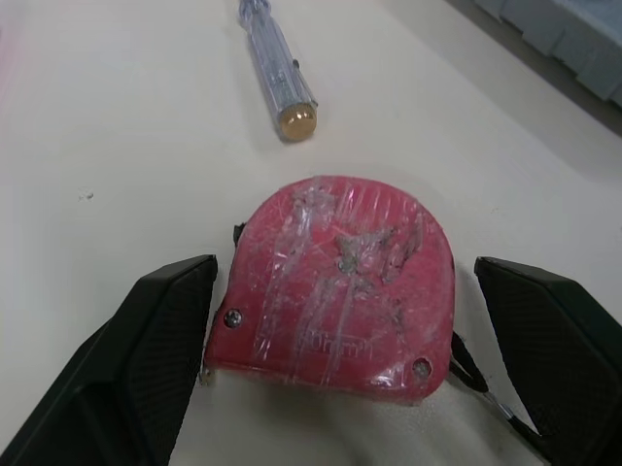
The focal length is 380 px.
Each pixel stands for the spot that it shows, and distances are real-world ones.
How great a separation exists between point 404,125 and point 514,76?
45 millimetres

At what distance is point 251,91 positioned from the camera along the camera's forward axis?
134 mm

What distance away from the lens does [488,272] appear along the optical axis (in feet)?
0.297

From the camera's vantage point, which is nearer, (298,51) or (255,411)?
(255,411)

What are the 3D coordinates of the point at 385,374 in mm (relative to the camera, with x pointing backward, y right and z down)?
(-76, 14, 28)

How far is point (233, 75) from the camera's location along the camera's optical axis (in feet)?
0.451

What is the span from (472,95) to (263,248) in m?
0.091

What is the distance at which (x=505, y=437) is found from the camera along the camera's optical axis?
8.7 cm

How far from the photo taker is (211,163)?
121 millimetres

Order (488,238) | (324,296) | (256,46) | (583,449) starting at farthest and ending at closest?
(256,46) > (488,238) > (324,296) > (583,449)

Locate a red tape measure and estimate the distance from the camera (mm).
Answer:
[336,282], 85 mm

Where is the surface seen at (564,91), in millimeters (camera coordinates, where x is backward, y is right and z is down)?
(-129, 83, -48)

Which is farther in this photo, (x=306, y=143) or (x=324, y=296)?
(x=306, y=143)

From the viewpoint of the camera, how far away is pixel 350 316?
0.081 meters

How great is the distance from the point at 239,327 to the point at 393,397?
34 millimetres

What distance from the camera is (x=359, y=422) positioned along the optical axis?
89 mm

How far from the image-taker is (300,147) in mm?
123

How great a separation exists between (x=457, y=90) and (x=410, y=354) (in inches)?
3.72
